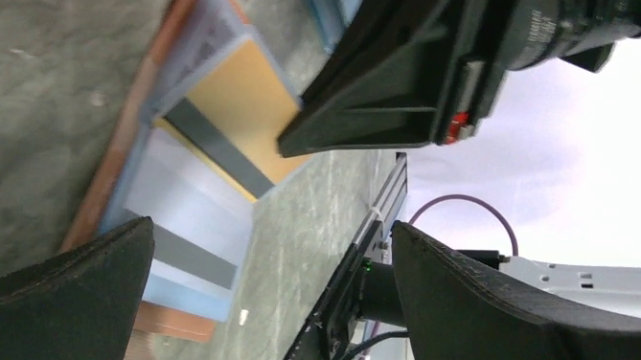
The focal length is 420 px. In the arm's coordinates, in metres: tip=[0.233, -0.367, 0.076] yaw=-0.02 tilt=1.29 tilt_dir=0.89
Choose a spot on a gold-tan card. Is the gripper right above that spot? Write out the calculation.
Gold-tan card: at (251, 105)
Spot straight below the gripper: (169, 219)
Offset right in the picture ≈ 0.033 m
Offset up in the picture ≈ 0.051 m
Picture right, in the arm's axes = (cos(yaw), sin(yaw)) = (cos(-0.02), sin(-0.02)) = (1.000, -0.020)
Picture up, in the arm's axes = (-sin(yaw), cos(yaw)) = (0.020, 1.000)
Move = offset right × picture right + offset up × picture up = 0.033 × (1.000, -0.020) + 0.051 × (0.020, 1.000) = (0.034, 0.050) m
New position = tip + move = (0.233, -0.367) + (0.034, 0.050) = (0.267, -0.317) m
Distance to move = √(0.034² + 0.050²) = 0.060 m
Lined up (within 0.02 m)? 0.060 ≥ 0.02, so no
